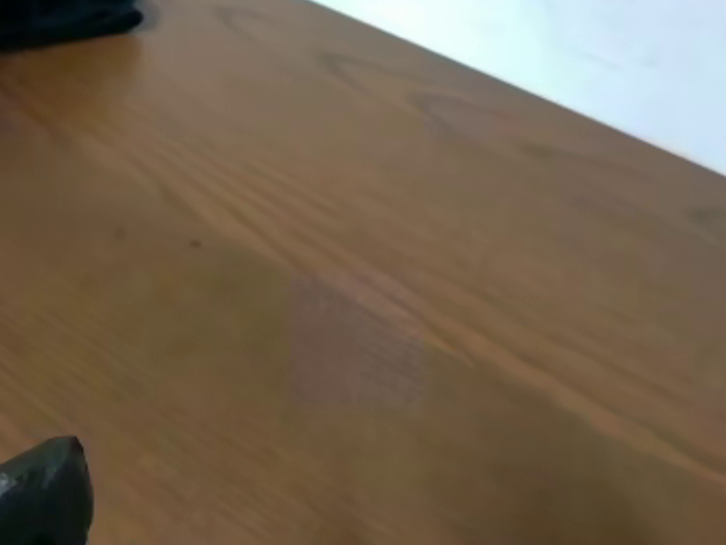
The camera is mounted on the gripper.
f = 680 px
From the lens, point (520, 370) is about 34.1 cm away.
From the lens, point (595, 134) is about 56.5 cm away.
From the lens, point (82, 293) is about 33.0 cm away.
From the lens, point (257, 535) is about 25.5 cm away.
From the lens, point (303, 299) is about 35.2 cm away.
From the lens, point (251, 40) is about 57.5 cm away.
